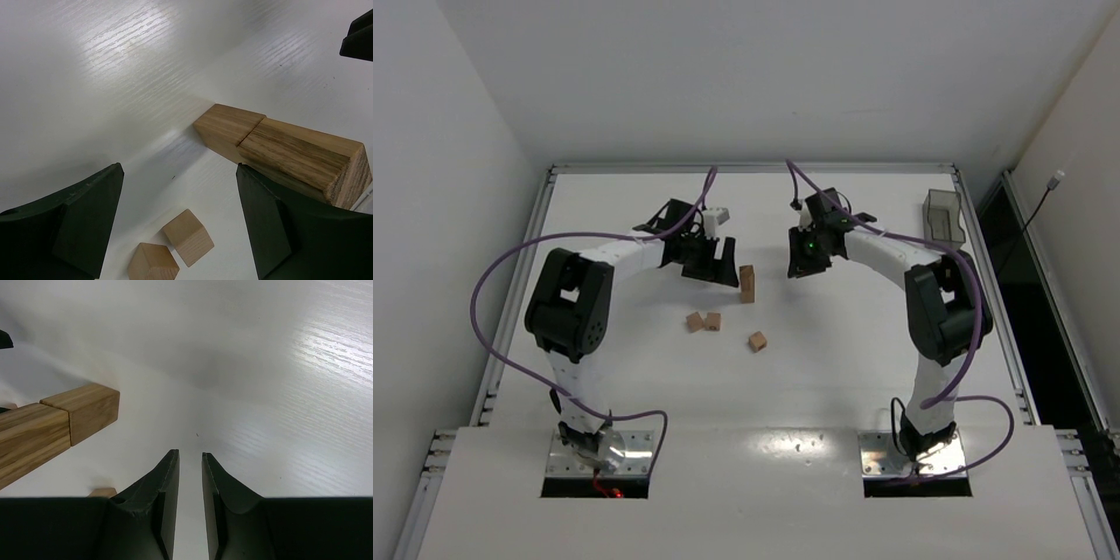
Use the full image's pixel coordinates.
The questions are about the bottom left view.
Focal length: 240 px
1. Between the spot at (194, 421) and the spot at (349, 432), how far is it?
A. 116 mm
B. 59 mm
A. 116 mm
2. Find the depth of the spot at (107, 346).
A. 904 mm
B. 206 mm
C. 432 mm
B. 206 mm
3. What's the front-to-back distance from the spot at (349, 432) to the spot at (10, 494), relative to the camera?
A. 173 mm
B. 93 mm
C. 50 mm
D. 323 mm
A. 173 mm
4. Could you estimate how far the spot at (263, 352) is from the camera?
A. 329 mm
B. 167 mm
B. 167 mm
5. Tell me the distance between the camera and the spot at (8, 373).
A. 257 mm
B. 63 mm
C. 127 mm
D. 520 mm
A. 257 mm
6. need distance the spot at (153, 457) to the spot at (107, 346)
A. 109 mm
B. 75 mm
A. 109 mm
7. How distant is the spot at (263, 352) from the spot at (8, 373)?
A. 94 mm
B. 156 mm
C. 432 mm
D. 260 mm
D. 260 mm
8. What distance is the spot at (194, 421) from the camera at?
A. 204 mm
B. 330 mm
A. 204 mm
